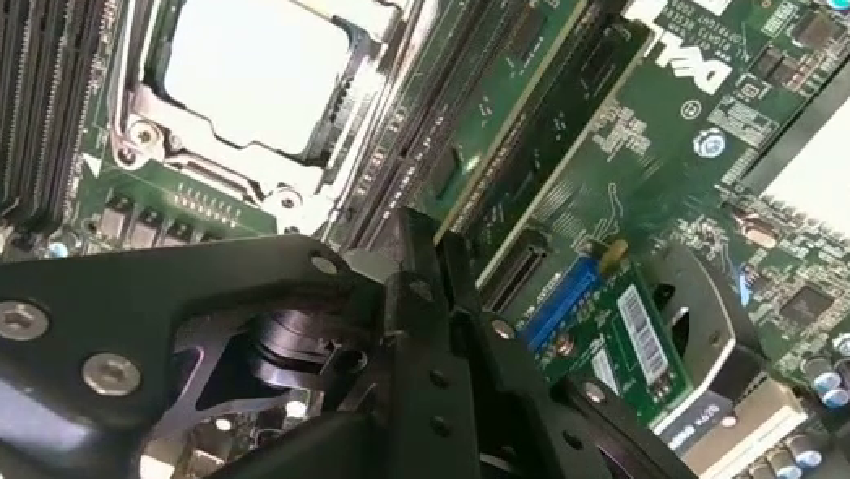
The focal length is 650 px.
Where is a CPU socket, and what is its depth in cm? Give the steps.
Position in the image: (278, 21)
Opposite edges: (121, 43), (406, 78)
Size in pixels = sqrt((406 - 121)^2 + (78 - 43)^2) = 287 px
Real size: about 7.9 cm
Distance = focal length * real size / size in pixels = 650 * 7.9 / 287 = 17.9 cm
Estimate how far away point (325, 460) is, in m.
0.08
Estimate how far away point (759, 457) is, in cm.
23.7
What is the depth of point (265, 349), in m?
0.11
